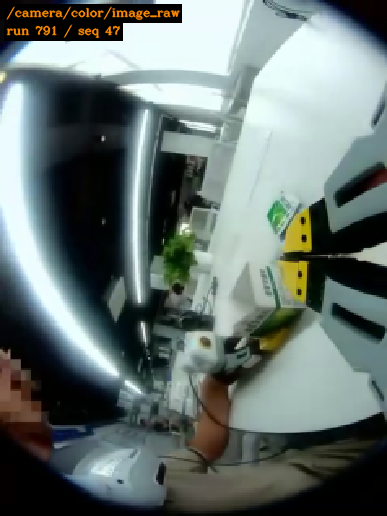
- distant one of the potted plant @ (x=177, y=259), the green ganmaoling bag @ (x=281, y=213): the potted plant
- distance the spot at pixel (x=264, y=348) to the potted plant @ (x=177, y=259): 79.4 centimeters
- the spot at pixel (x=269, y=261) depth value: 31.8 centimeters
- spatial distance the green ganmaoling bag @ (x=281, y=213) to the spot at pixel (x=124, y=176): 362.7 centimeters
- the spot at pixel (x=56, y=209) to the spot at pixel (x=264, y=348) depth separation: 142.7 centimeters
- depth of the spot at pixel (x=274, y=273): 22.5 centimeters
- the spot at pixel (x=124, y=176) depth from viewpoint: 310.2 centimeters
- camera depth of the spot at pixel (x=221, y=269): 72.6 centimeters
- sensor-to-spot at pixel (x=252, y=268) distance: 22.3 centimeters
